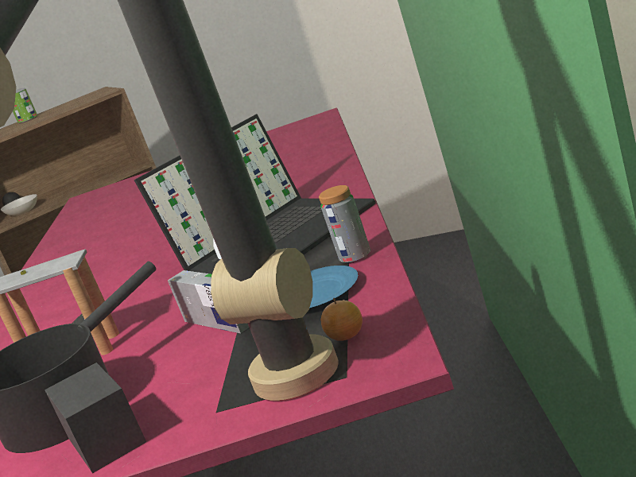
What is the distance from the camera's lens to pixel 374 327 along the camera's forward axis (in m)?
1.404

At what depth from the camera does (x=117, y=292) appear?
1.541m

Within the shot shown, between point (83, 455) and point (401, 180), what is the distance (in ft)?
9.491

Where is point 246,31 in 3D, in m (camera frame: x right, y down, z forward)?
(-0.308, -0.896, 3.910)

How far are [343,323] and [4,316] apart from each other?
652mm

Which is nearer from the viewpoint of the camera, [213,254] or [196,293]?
[196,293]

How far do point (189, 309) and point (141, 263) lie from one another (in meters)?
0.481

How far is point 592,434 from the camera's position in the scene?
194.9 cm

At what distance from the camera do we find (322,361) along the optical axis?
4.213 ft

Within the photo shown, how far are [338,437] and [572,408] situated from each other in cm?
92.8

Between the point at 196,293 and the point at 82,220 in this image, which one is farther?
the point at 82,220

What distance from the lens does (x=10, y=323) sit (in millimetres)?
1623

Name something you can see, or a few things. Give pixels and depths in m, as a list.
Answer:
- jar (344, 224): 1.635 m
- box (95, 416): 1.259 m

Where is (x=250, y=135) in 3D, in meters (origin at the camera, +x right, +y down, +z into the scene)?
(-0.154, -0.233, 2.040)

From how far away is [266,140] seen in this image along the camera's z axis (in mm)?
2066

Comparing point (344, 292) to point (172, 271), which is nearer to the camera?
point (344, 292)

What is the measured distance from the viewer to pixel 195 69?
1147 mm

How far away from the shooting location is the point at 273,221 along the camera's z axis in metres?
2.005
